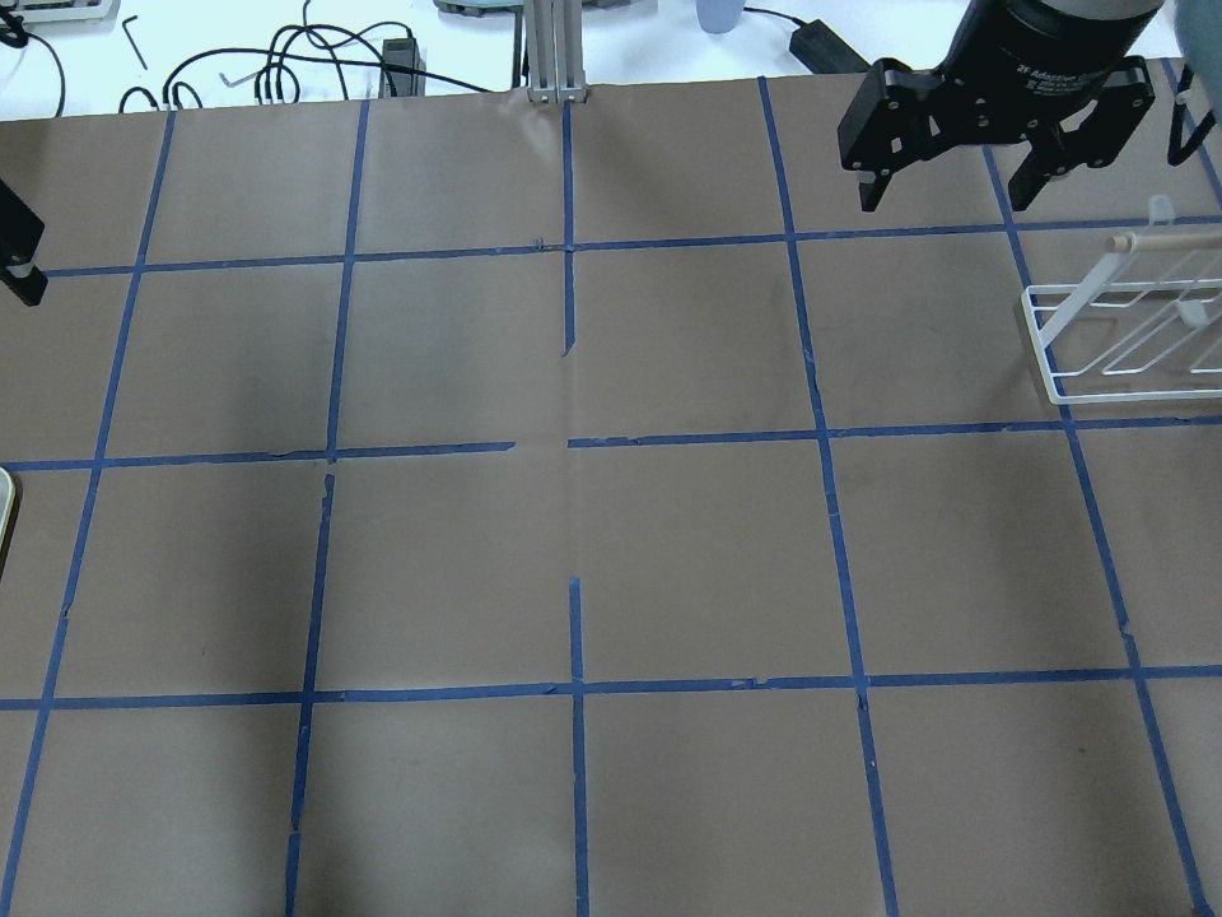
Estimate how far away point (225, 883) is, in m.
0.738
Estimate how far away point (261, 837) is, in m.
0.747
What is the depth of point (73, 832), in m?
0.760
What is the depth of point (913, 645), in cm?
78.3
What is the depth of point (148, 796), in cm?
76.7
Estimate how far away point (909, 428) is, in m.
0.869
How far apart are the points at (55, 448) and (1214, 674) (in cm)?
110.7
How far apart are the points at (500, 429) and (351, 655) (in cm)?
26.0
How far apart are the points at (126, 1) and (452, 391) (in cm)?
88.8
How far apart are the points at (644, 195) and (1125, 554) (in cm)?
60.0
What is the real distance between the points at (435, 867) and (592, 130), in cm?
80.0
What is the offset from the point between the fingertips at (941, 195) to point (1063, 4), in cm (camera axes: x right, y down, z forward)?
-2.7, -2.8, -17.9
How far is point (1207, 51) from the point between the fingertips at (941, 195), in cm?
29.0
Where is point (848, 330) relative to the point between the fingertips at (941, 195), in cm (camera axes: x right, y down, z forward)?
6.3, 3.2, 36.3
